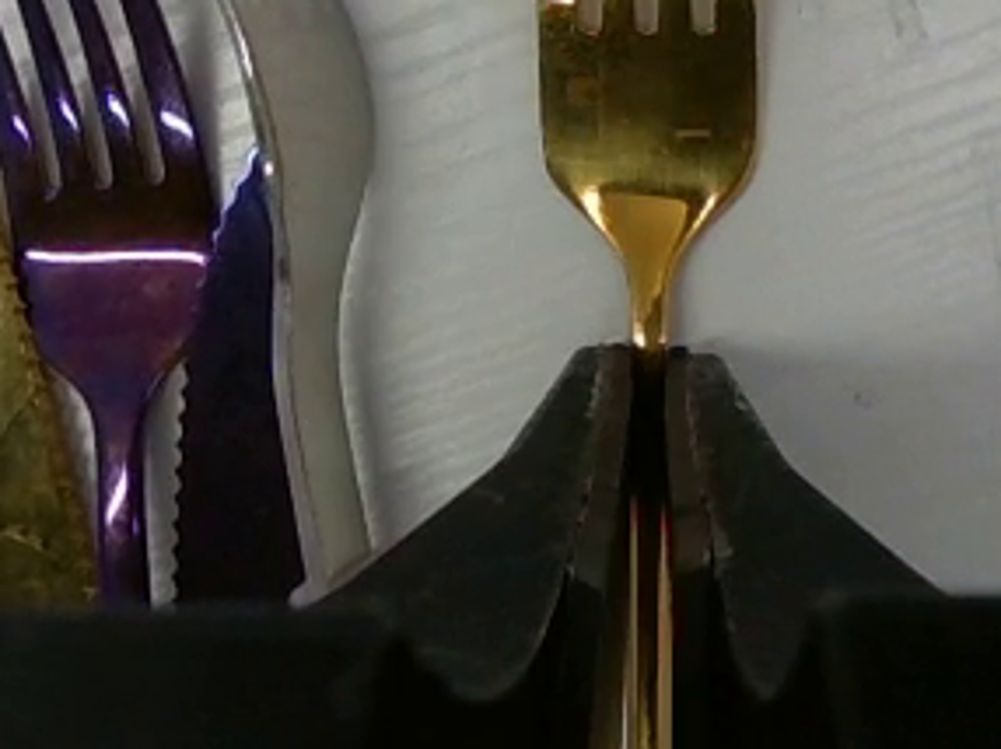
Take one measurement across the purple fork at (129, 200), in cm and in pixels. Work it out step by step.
Physical size ≈ 2.3 cm
Opposite edges: (10, 229), (208, 181)
Size in pixels = √((208 − 10)² + (229 − 181)²) = 204 px
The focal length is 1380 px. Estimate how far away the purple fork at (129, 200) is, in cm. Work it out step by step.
Distance = focal length × physical size ÷ size in pixels = 1380 × 2.3 ÷ 204 = 15.6 cm
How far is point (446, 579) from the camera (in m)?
0.083
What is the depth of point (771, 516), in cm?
9.5
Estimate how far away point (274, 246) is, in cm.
14.7
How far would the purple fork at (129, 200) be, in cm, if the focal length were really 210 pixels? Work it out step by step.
Distance = focal length × physical size ÷ size in pixels = 210 × 2.3 ÷ 204 = 2.4 cm
